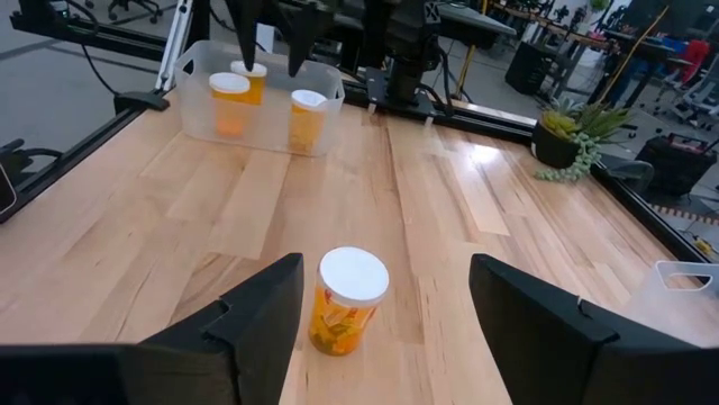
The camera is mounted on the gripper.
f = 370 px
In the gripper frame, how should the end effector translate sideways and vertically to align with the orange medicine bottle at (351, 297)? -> Left by 15 mm; down by 72 mm
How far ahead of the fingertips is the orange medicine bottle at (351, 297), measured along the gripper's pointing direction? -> 88 mm
